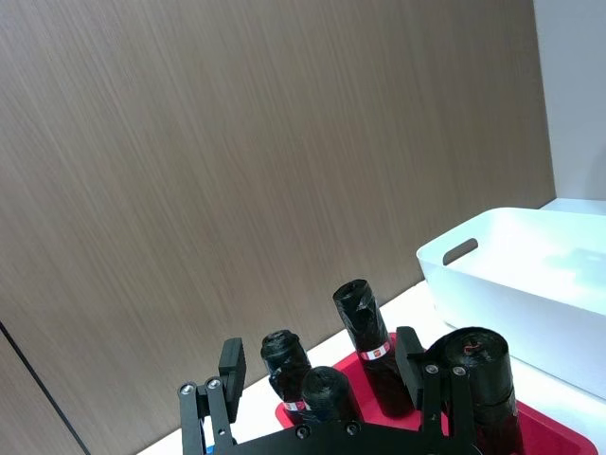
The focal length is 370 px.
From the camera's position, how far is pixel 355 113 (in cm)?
59.2

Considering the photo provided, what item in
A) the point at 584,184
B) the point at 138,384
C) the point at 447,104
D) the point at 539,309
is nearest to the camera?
the point at 539,309

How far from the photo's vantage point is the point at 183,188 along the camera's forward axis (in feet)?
1.63

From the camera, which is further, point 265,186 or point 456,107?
point 456,107

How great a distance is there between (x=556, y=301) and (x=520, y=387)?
126 mm

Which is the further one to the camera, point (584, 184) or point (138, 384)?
point (584, 184)

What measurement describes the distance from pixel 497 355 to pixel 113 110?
0.47 m

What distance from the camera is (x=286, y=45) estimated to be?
53.1 cm

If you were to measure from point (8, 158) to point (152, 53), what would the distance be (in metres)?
0.20

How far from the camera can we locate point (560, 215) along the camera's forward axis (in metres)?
0.53

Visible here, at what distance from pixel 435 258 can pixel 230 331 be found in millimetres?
327

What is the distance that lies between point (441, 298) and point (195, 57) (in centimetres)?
47.1

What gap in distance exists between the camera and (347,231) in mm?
615

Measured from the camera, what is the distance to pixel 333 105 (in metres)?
0.57

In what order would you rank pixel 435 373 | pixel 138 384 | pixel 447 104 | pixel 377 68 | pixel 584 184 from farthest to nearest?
pixel 584 184, pixel 447 104, pixel 377 68, pixel 138 384, pixel 435 373

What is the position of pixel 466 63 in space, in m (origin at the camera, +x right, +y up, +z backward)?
(0.293, 0.287, -0.671)

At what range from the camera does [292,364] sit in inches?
14.13

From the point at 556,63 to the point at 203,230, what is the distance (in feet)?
2.39

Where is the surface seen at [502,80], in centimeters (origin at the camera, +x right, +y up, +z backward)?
(38.0, 27.4, -71.1)

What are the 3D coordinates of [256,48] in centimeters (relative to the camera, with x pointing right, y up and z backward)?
(-6.7, 24.0, -51.3)

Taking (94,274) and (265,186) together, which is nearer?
(94,274)

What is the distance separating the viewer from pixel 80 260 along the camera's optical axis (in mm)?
455

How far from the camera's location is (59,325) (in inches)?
17.85
